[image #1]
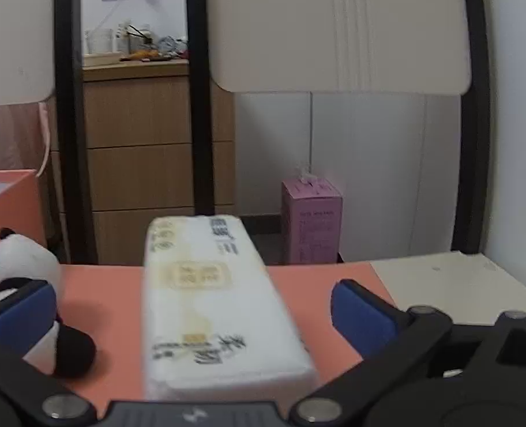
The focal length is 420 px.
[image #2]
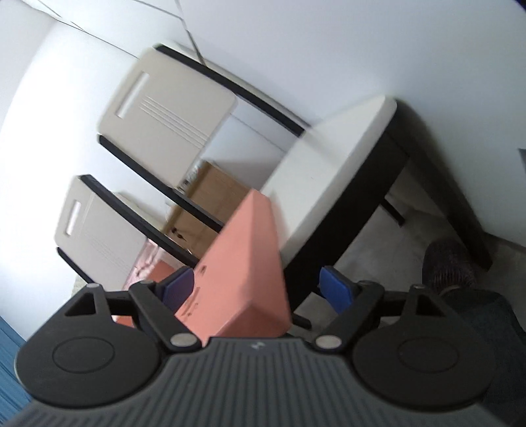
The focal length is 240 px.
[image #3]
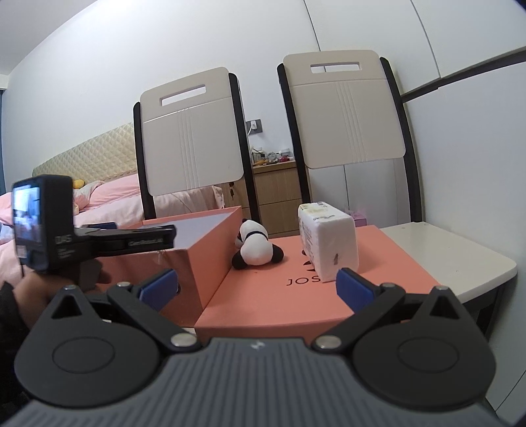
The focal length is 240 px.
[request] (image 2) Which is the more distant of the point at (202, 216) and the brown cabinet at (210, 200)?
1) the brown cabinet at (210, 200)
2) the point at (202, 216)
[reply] 1) the brown cabinet at (210, 200)
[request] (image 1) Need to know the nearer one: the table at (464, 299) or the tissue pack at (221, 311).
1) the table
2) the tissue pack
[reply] 2) the tissue pack
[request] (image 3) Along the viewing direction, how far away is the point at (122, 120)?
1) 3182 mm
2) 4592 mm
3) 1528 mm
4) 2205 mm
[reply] 3) 1528 mm
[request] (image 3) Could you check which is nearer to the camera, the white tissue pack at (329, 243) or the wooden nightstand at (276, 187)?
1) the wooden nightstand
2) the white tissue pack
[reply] 2) the white tissue pack
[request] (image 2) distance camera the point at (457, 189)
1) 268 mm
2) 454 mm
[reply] 1) 268 mm
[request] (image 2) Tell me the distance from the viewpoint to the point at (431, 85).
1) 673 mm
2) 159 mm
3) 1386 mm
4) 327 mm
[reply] 2) 159 mm
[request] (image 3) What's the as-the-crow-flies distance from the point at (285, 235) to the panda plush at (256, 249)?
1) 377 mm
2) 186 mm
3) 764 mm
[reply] 3) 764 mm
